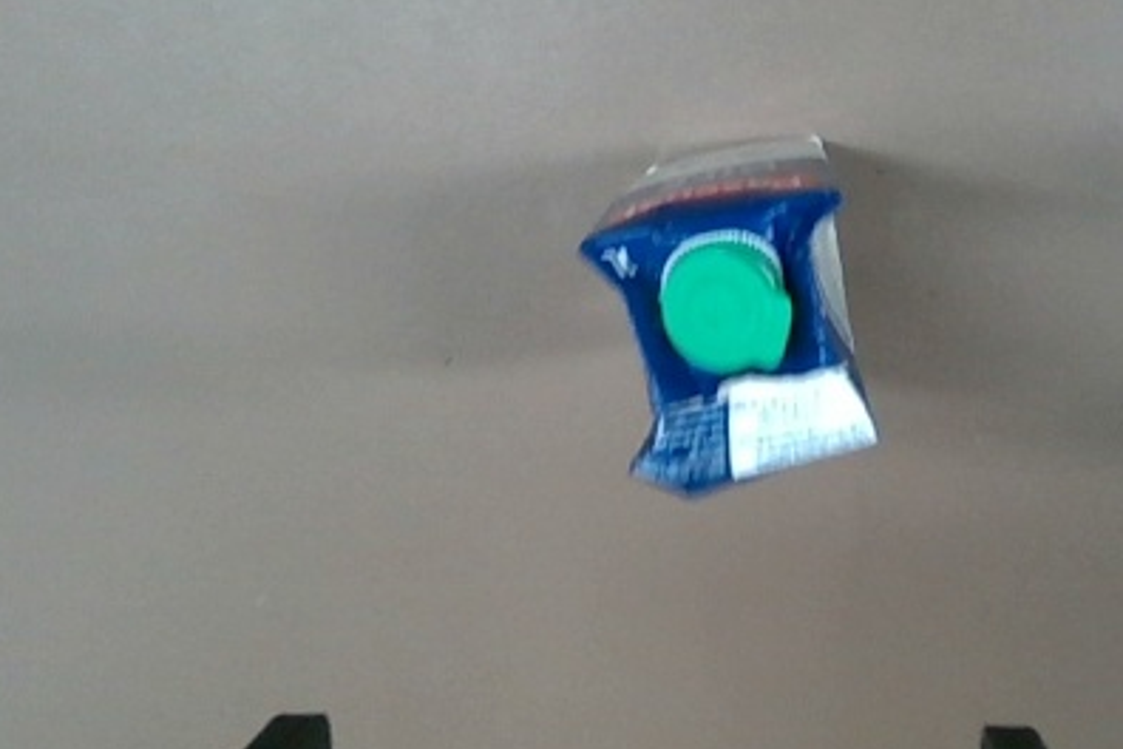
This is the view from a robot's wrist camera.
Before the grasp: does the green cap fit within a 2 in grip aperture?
yes
